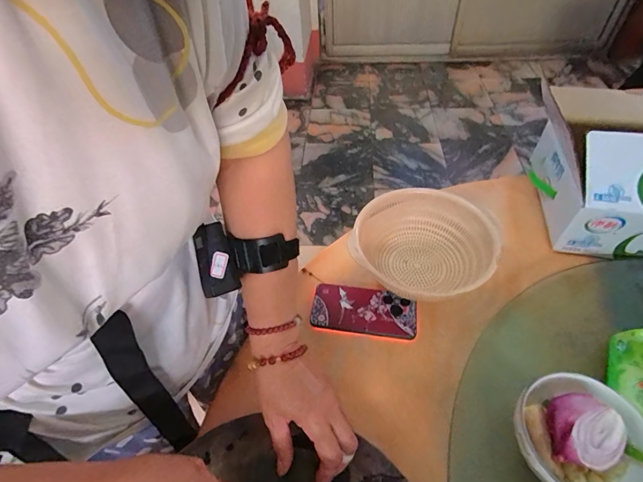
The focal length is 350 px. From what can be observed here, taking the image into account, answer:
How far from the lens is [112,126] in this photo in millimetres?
177

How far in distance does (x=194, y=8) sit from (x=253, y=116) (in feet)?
0.333

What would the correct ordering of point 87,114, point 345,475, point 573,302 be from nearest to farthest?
point 87,114
point 345,475
point 573,302

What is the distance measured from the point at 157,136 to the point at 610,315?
66.2cm

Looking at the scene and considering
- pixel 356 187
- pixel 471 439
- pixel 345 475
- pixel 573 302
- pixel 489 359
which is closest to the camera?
pixel 345 475

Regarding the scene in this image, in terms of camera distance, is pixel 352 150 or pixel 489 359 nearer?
pixel 489 359

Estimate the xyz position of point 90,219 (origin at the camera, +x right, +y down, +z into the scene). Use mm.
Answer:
(-123, -11, 187)

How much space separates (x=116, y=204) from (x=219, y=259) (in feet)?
0.496

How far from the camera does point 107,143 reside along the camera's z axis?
17.9 centimetres

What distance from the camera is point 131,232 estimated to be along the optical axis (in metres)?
0.207

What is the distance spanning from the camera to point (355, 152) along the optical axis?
2.081 m

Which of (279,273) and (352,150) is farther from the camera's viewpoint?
(352,150)

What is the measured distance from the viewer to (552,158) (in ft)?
2.203

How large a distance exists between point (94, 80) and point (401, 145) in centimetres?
204.4

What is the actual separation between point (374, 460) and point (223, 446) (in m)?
0.179

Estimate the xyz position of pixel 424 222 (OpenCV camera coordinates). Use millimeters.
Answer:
(193, -35, 664)

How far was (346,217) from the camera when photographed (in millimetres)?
1710

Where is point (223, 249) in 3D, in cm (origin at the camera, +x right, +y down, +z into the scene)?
(-9.5, 0.8, 34.4)

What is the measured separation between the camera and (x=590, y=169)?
553 mm

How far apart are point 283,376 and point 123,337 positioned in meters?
0.159

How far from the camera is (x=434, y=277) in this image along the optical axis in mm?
606

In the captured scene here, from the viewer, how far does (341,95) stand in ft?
8.101

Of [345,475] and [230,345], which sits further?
[230,345]
